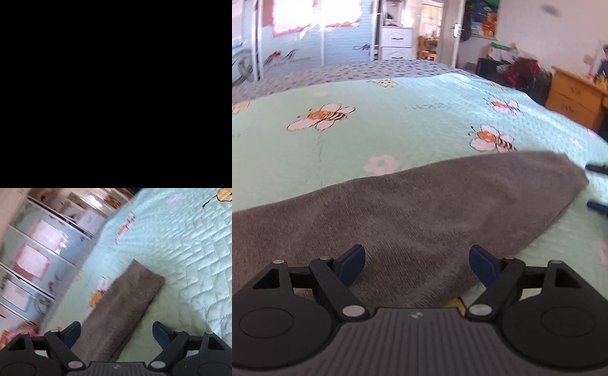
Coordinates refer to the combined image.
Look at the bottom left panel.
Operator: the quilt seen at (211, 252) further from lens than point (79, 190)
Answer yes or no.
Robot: no
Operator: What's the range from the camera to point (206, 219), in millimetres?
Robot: 128 mm
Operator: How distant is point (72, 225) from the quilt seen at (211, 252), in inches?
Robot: 96.1 in
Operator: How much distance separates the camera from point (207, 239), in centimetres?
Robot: 11.4 cm
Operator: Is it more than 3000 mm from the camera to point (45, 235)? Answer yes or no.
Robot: no
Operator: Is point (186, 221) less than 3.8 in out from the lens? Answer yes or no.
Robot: no
